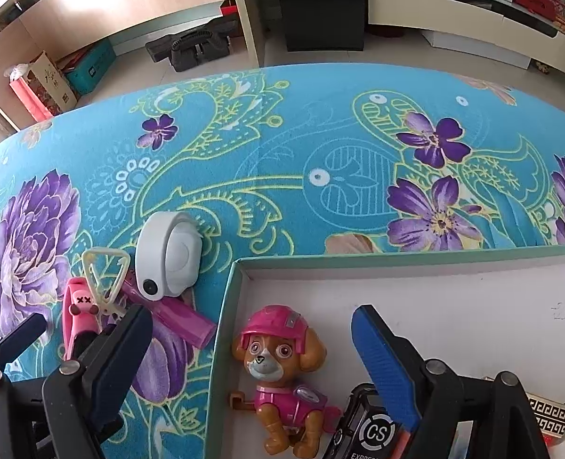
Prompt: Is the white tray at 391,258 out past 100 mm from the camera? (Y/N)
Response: Y.

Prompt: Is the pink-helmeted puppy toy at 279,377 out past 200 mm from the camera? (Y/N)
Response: N.

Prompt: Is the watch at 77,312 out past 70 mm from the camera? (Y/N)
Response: Y.

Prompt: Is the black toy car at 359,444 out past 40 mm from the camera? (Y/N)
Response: Y.

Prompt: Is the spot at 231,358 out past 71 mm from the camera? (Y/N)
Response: Y.

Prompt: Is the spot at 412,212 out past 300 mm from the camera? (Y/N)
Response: N.

